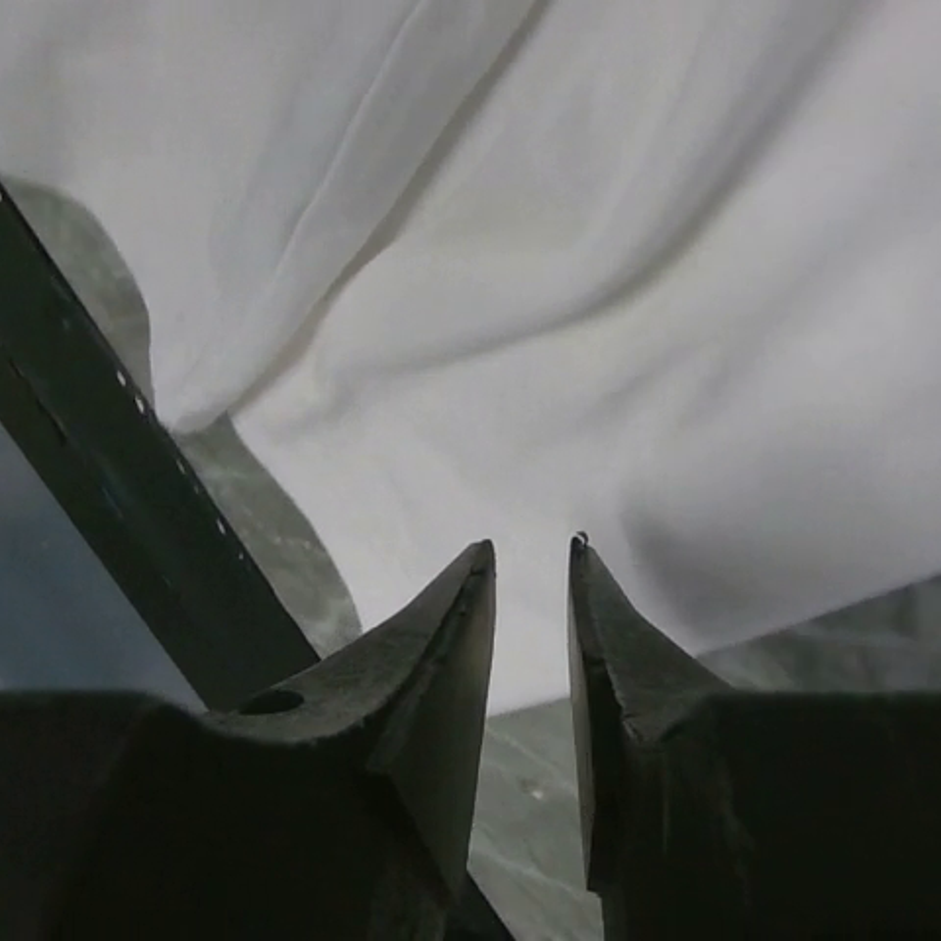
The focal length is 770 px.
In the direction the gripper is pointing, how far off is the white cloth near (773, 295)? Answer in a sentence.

Measured along the approach axis, the fingertips are short of the white cloth near (773, 295) by 28 mm.

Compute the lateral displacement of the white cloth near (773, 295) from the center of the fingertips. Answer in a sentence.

The lateral offset of the white cloth near (773, 295) from the gripper fingertips is 43 mm right.

